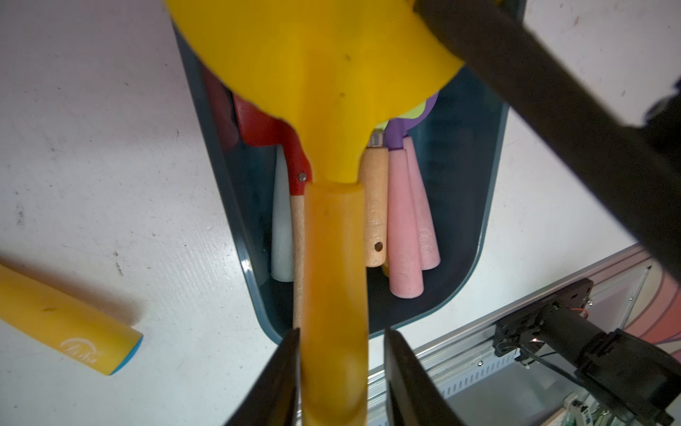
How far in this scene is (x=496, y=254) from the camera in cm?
29.7

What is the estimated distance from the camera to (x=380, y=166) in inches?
6.02

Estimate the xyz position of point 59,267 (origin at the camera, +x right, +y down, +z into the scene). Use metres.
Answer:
(-0.180, 0.035, 0.151)

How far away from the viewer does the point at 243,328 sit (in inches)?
8.37

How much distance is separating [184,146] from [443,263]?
0.204 meters

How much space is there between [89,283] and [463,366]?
1.442 feet

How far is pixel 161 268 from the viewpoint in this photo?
0.562ft

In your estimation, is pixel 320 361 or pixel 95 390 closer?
pixel 320 361

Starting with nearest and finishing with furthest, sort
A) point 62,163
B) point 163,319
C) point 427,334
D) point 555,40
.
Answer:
point 62,163, point 163,319, point 555,40, point 427,334

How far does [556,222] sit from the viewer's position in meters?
0.315

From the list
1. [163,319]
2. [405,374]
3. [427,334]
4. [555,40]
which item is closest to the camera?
[405,374]

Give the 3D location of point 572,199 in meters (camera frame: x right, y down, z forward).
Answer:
(0.300, -0.012, 0.309)

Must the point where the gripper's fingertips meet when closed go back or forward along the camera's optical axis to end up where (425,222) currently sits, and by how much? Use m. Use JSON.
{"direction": "forward", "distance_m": 0.088}

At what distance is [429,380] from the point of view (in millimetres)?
67

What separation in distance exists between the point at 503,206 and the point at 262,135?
267 millimetres

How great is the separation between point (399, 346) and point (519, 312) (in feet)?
1.257

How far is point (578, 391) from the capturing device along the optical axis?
1.897 ft

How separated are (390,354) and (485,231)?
12.7cm

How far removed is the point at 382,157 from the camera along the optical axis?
0.152 m

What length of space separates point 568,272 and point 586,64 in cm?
28.9

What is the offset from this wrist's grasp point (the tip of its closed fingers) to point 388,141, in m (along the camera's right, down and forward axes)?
(0.031, -0.093, 0.063)

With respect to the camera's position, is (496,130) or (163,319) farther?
(163,319)

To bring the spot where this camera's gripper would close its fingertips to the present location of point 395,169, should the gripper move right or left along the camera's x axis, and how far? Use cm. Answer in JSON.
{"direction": "right", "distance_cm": 3.7}

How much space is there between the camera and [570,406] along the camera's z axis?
0.566 meters

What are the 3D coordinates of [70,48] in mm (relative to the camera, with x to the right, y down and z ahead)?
(-138, -77, 120)

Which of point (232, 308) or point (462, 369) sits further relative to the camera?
point (462, 369)

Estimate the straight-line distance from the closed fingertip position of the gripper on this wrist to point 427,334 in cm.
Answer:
26.0
